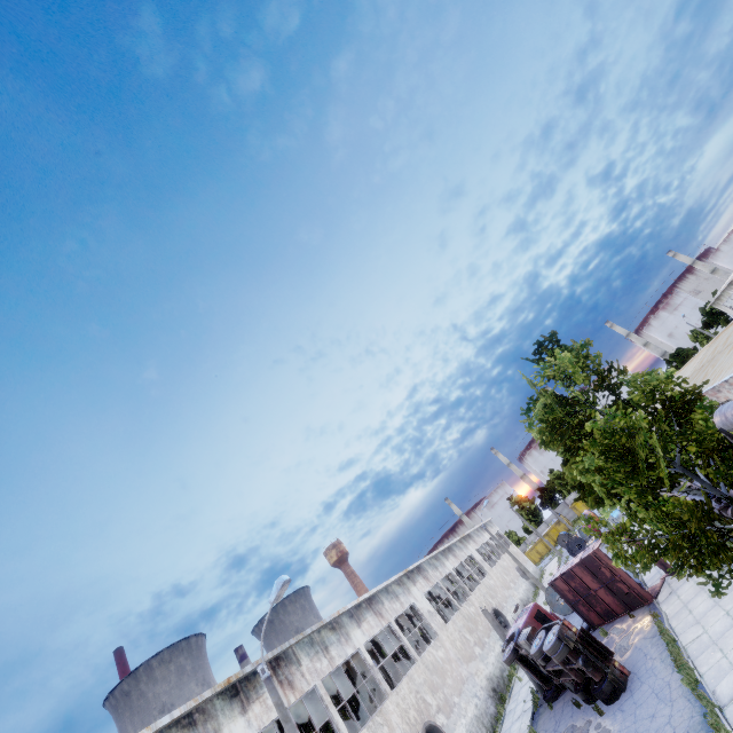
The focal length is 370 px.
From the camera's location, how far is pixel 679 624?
49.2ft

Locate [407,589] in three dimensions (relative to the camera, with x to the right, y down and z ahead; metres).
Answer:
(3.15, 17.25, 28.38)

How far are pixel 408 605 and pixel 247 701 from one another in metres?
14.9

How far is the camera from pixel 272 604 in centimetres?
1170

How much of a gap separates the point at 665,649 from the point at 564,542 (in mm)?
43812

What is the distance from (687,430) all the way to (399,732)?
781 inches

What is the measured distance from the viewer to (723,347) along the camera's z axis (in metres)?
17.8

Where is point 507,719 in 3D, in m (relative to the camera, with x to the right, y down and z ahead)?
(8.49, 21.21, 22.00)

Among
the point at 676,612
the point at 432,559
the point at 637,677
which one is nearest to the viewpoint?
the point at 637,677

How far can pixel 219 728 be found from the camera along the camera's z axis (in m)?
13.4

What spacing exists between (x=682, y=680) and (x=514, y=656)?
10.2 m

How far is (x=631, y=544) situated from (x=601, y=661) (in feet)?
36.0

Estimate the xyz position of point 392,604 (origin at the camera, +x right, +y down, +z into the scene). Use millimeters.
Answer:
(1807, 16667, 25703)

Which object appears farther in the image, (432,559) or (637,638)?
(432,559)

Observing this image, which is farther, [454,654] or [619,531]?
[454,654]

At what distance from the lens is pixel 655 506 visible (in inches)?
333

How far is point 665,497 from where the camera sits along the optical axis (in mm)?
8469

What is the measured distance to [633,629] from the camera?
17.9m

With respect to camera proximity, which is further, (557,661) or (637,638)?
(637,638)

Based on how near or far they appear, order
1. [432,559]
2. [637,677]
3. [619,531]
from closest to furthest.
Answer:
[619,531], [637,677], [432,559]

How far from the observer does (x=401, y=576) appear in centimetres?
2928

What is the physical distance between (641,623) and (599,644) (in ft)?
13.6

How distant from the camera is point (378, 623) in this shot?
76.2ft
